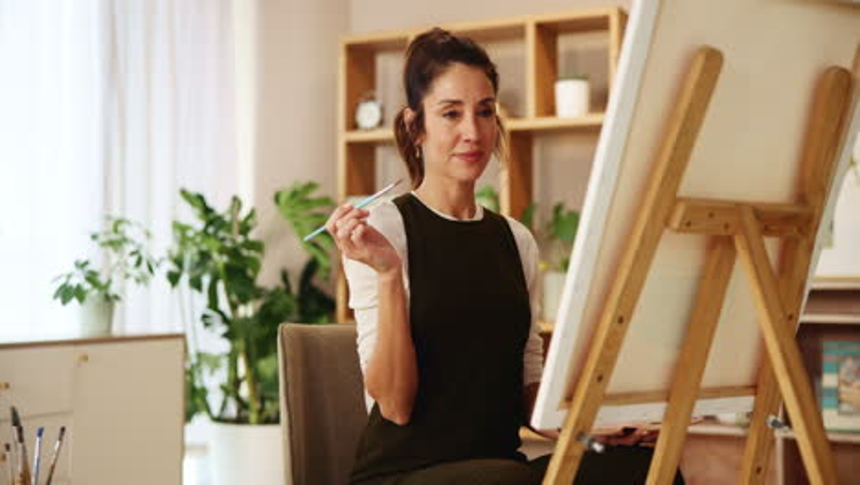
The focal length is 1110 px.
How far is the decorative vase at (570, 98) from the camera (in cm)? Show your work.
Edge pixels: (572, 78), (572, 118)
Real span ≈ 14.7 cm
Span in the image = 118 - 78 = 40 px
Depth = focal length * real span / span in the image = 1110 * 14.7 / 40 = 407.9 cm
